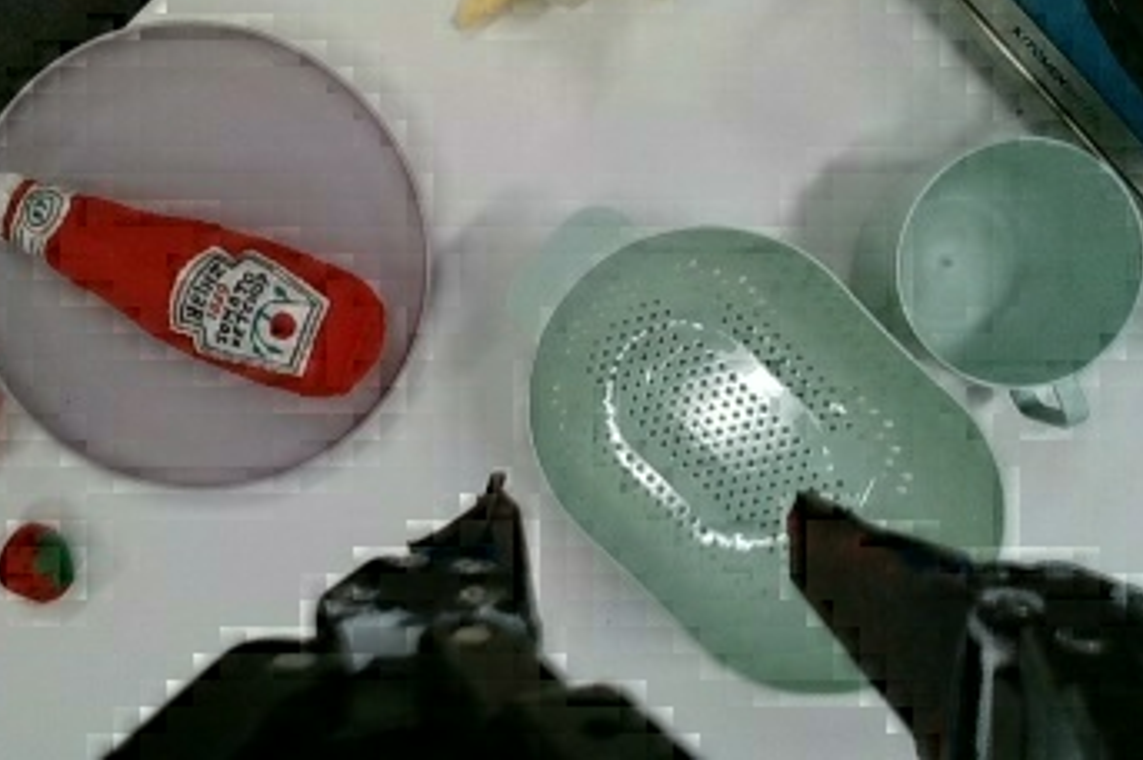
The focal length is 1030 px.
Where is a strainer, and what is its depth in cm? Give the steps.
Pixel: (758, 441)
Opposite edges: (629, 573), (879, 323)
Size in pixels = sqrt((879 - 629)^2 + (573 - 323)^2) = 354 px
True size ≈ 18.1 cm
Distance = focal length * true size / size in pixels = 1030 * 18.1 / 354 = 52.7 cm
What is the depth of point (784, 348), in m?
0.55
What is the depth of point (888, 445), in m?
0.53
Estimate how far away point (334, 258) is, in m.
0.58
